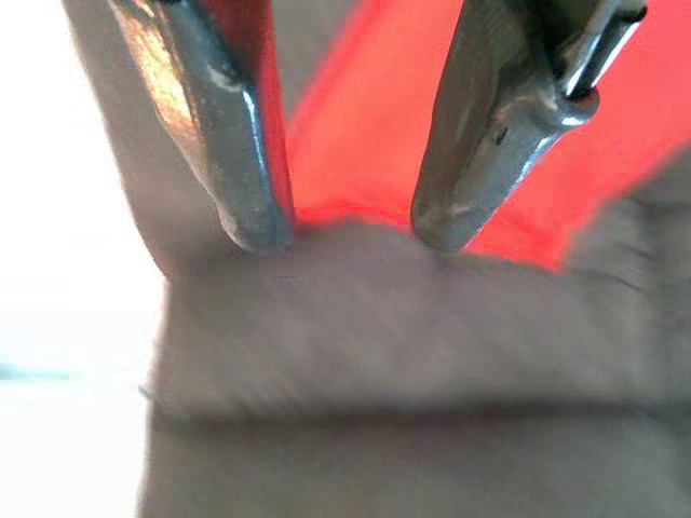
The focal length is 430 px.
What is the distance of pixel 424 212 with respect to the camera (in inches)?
3.64

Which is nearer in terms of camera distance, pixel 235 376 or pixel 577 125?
pixel 577 125

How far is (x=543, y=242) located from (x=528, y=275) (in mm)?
50

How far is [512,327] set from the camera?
543 millimetres

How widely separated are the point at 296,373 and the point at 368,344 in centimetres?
8.8

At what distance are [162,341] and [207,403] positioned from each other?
0.09m

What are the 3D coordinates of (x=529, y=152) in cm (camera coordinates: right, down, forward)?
(2.6, -1.5, 6.1)

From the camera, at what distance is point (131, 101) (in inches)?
13.29

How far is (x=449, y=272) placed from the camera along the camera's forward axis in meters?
0.53

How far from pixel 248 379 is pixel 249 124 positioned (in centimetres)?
44.0

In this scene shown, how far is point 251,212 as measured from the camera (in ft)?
0.25

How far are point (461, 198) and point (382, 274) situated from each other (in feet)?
1.40

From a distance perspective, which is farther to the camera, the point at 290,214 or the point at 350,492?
the point at 350,492

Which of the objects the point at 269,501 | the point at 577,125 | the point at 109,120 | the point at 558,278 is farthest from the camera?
the point at 558,278

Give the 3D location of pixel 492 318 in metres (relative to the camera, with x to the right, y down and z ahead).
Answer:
(0.183, 0.079, 0.536)

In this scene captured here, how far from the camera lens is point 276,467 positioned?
0.43 m

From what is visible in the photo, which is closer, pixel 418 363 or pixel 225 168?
pixel 225 168

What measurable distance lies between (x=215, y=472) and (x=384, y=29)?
435 millimetres

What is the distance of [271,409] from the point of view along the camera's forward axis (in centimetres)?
46.3

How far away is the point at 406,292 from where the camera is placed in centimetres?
50.9

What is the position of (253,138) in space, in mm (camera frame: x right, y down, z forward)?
(-14, -17, 61)

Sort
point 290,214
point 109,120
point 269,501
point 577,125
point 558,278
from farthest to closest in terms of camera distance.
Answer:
point 558,278 > point 269,501 > point 109,120 > point 290,214 > point 577,125

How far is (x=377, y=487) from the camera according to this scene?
1.442ft
